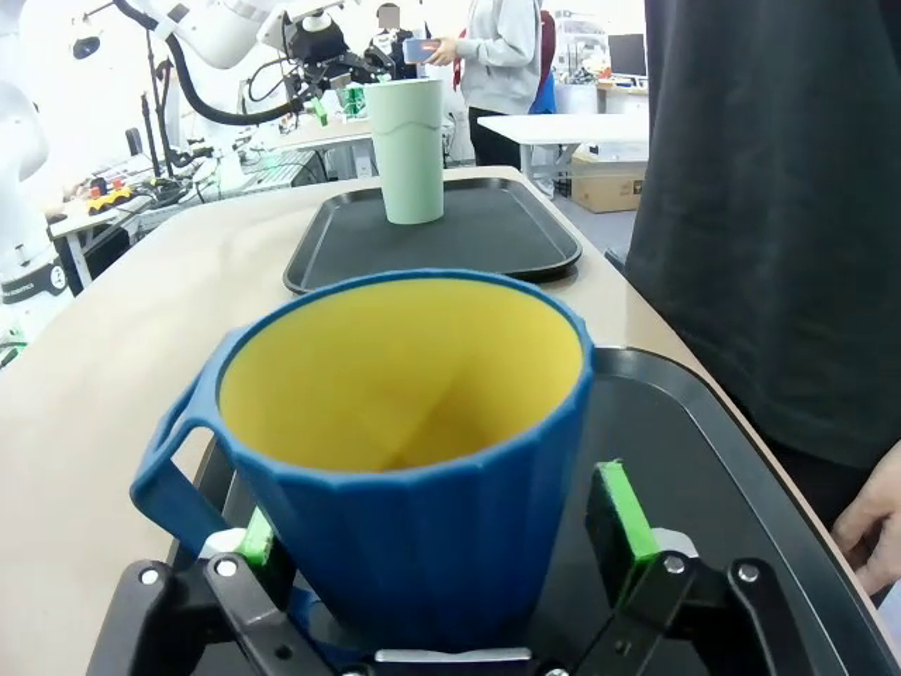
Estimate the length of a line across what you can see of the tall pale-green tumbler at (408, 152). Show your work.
Actual size ≈ 7.1 cm
Edges: (376, 152), (441, 152)
Apparent size = 441 - 376 = 65 px
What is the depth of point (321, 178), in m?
2.09
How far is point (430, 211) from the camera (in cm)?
56.0
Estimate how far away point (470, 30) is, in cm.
190.8
